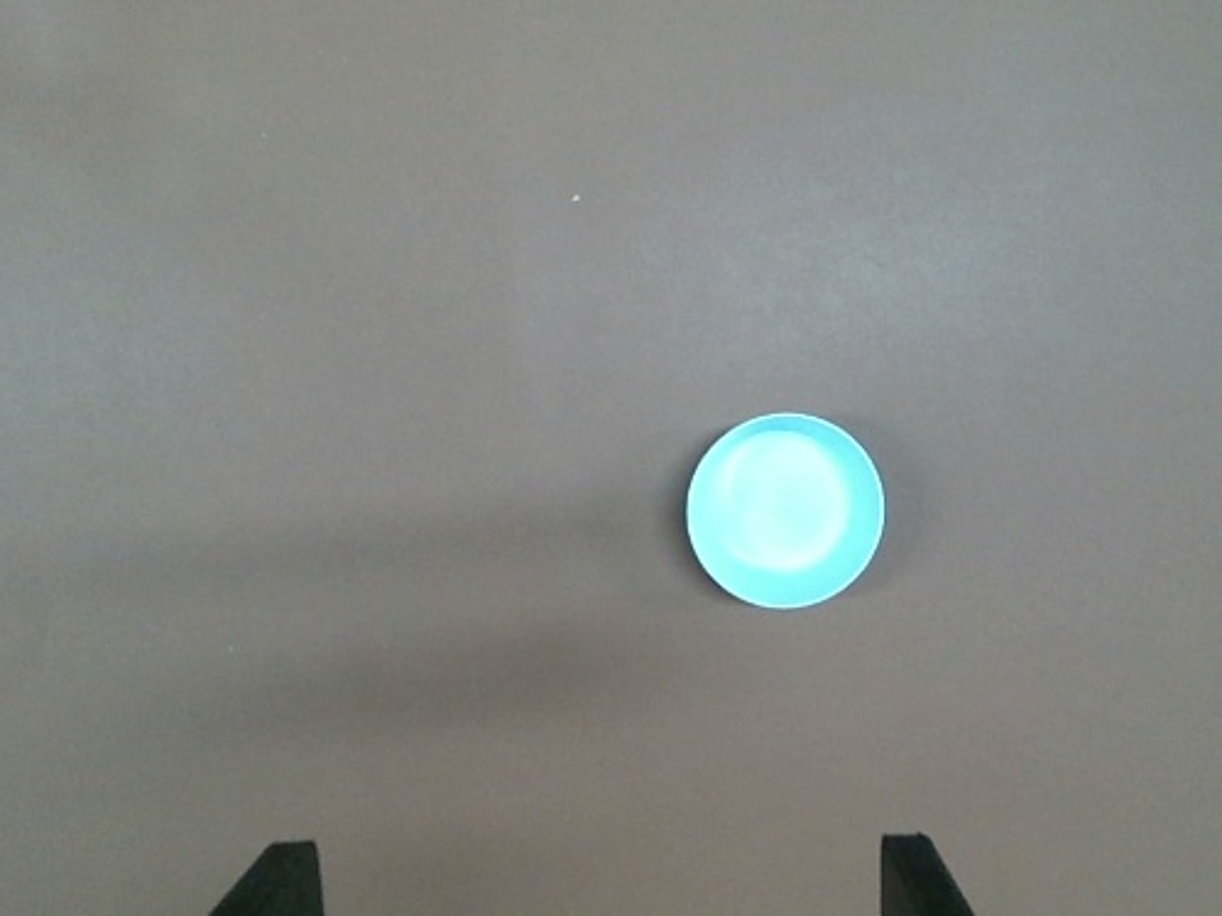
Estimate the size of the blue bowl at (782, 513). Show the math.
True size ≈ 12.4 cm
Edge pixels: (684, 511), (885, 511)
Size in pixels = 885 - 684 = 201 px
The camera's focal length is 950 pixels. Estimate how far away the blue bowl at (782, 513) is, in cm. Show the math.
Distance = focal length * true size / size in pixels = 950 * 12.4 / 201 = 58.6 cm
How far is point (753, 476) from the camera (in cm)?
60.3
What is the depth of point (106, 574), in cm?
63.5
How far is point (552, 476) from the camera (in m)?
0.618
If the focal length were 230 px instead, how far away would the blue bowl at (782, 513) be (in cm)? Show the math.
Distance = focal length * true size / size in pixels = 230 * 12.4 / 201 = 14.2 cm
